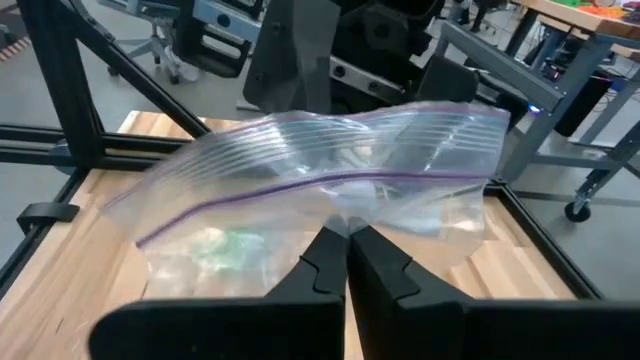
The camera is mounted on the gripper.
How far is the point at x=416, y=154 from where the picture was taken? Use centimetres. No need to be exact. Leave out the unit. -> 11
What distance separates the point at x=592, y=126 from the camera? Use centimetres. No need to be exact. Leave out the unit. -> 270
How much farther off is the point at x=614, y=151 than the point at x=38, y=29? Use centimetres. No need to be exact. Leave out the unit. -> 129
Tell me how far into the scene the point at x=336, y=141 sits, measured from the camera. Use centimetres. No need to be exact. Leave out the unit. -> 11
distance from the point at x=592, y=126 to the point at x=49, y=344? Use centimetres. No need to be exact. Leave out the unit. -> 356
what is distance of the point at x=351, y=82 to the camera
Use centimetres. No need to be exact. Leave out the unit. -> 17
